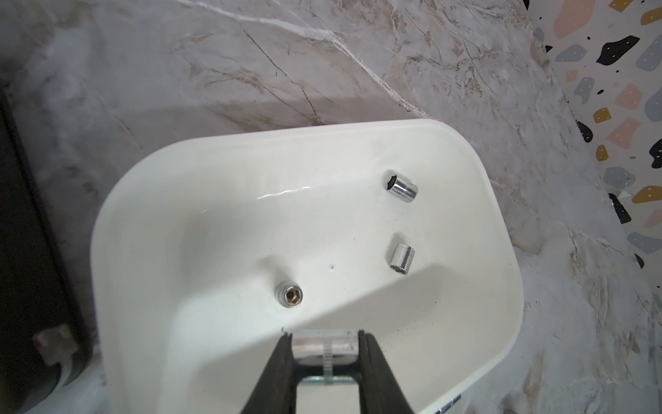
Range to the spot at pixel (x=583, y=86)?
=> 41.4cm.
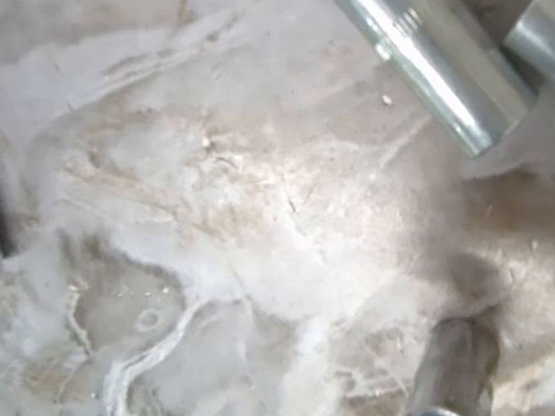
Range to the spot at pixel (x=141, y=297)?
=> 15.9cm.
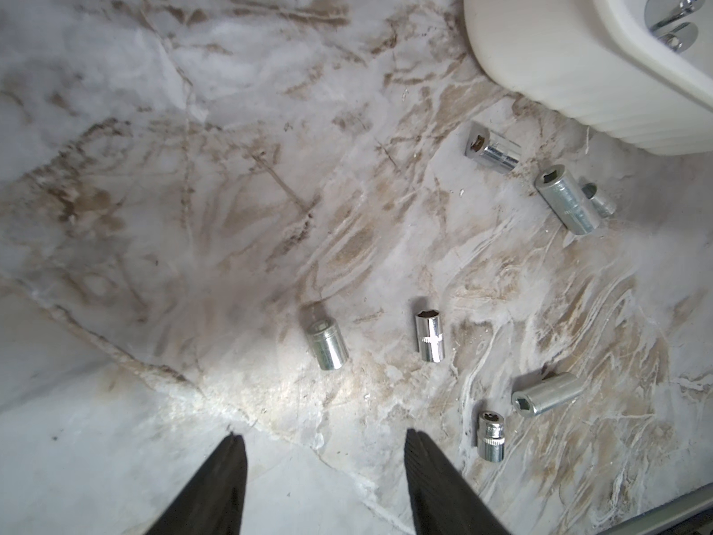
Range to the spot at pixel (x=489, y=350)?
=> 20.0cm.
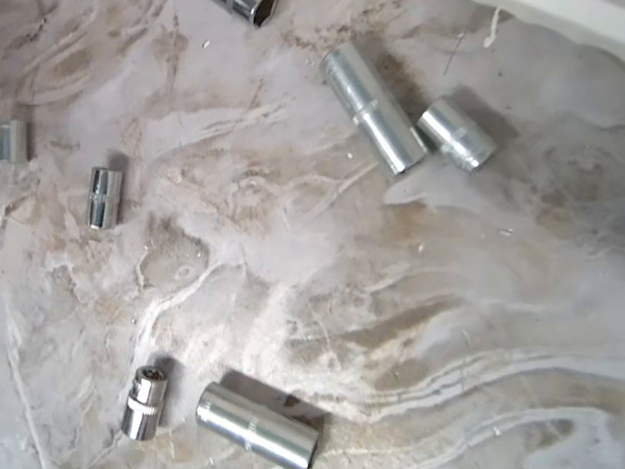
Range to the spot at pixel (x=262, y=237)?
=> 22.4cm.
